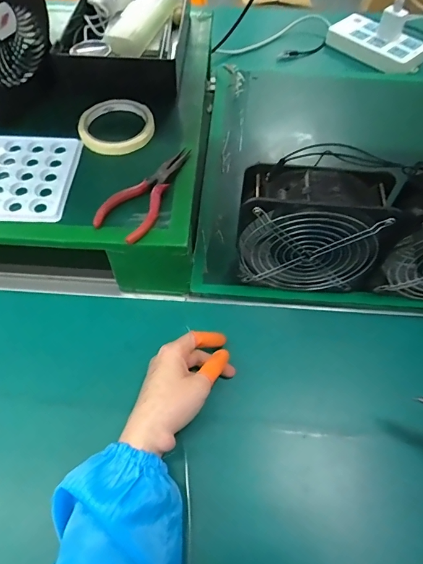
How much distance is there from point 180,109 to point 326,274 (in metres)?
0.308

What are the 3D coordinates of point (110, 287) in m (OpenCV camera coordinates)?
(-0.128, 0.007, 0.499)

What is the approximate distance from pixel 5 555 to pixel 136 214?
346mm

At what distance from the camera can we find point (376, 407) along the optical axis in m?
0.428

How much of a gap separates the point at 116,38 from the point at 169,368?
1.491 feet

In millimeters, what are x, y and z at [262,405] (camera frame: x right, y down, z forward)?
(55, 133, 425)

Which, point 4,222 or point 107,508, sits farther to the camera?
point 4,222

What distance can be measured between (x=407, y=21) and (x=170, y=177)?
0.623m

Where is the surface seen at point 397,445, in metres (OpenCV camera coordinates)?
(0.191, 0.168, 0.405)

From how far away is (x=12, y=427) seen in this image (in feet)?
1.393

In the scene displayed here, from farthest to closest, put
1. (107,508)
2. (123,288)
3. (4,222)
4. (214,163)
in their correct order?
(214,163), (123,288), (4,222), (107,508)

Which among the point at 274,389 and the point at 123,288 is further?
the point at 123,288

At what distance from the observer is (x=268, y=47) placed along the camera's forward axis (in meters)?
0.946

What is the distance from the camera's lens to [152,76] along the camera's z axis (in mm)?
524

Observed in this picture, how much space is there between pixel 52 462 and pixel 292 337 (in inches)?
11.52

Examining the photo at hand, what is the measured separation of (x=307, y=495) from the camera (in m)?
0.389

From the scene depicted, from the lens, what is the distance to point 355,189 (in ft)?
1.255

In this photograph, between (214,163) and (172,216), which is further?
(214,163)

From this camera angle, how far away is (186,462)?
0.392 meters

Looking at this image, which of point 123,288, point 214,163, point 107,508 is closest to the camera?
point 107,508

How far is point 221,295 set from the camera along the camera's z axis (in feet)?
1.596

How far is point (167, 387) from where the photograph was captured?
0.364 m

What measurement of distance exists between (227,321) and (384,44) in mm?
640
